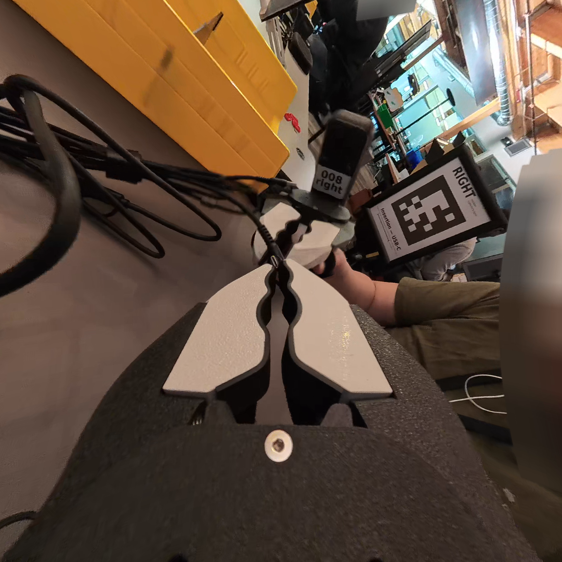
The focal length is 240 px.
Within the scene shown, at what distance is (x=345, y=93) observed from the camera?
174.4 centimetres

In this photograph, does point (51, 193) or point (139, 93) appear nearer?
point (51, 193)

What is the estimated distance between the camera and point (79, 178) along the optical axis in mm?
172

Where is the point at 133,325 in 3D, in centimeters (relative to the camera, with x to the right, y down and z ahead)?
(-11.3, 3.4, 18.2)

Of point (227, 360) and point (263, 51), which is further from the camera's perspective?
point (263, 51)

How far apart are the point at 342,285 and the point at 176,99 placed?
0.334 meters

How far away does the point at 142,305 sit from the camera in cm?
19.1

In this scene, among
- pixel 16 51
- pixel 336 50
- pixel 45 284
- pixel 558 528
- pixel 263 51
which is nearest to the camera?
pixel 45 284

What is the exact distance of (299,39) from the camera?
1.044m

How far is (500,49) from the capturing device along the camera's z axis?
13.785ft

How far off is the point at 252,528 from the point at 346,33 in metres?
2.228

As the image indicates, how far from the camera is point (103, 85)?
0.235m

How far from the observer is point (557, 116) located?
4204 millimetres

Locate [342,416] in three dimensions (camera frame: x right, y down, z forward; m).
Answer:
(0.015, 0.033, 0.058)

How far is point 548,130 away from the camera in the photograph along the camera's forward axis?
480.6cm

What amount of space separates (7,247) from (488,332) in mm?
515

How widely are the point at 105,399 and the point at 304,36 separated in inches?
66.28
